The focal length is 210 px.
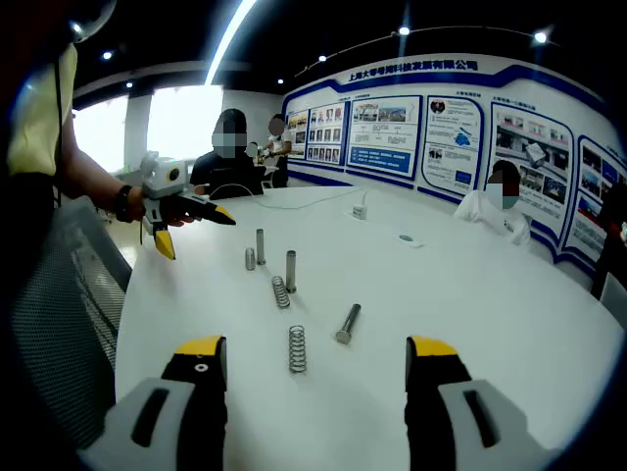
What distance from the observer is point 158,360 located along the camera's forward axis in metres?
0.133

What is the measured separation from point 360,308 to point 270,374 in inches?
5.28

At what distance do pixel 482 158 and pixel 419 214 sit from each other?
1490 millimetres

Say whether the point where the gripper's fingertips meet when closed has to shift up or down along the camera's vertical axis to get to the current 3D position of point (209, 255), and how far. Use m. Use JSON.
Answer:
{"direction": "up", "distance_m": 0.037}

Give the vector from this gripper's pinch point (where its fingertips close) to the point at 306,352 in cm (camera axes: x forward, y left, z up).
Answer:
(5.7, 1.5, -4.7)

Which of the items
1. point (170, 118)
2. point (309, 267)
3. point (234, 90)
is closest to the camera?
point (309, 267)

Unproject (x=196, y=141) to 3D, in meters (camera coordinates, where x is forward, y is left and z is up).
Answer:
(3.479, 2.573, 2.136)

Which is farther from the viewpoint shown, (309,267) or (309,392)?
(309,267)

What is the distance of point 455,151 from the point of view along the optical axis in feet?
5.339

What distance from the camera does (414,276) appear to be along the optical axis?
334mm

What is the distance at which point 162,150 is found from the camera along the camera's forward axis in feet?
10.148

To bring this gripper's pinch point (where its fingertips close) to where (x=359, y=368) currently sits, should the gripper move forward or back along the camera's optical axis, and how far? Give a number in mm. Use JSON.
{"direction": "forward", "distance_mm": 43}

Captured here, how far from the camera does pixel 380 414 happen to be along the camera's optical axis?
0.121 metres

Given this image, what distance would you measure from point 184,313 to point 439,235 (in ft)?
2.185

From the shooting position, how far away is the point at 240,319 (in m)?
0.213

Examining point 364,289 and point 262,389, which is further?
point 364,289

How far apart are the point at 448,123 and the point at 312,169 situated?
8.776 feet

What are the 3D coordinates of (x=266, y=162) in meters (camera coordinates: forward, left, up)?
(2.547, 0.666, 1.057)

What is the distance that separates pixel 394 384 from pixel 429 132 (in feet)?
7.961

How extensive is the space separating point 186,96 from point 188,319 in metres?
4.892

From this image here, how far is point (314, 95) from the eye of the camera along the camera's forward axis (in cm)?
325.3

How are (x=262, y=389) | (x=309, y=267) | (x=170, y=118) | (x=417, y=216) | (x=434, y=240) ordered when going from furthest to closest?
(x=170, y=118) → (x=417, y=216) → (x=434, y=240) → (x=309, y=267) → (x=262, y=389)

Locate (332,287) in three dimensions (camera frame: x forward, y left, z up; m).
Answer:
(0.290, -0.022, -0.064)

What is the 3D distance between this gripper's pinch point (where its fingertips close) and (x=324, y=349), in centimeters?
7.8

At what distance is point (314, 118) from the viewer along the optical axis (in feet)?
11.180

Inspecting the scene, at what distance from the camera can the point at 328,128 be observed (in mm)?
3173
